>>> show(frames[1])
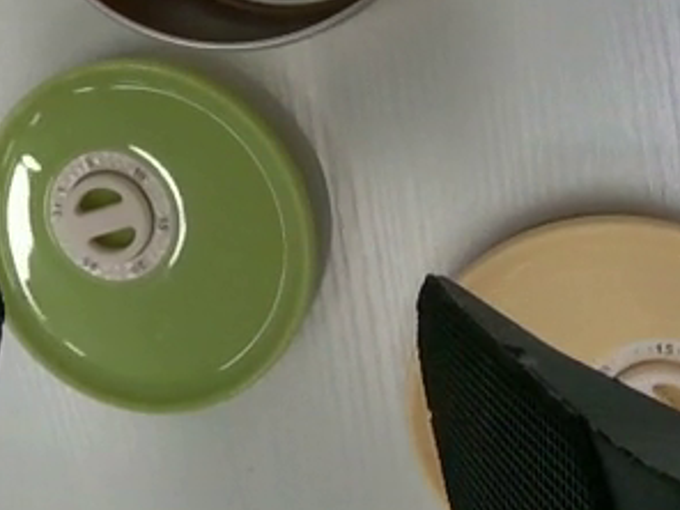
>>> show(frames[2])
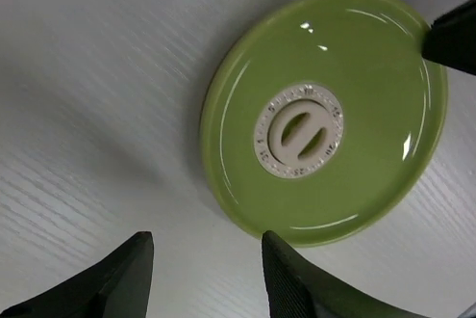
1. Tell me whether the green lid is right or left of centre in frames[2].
right
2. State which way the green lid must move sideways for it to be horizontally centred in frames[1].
right
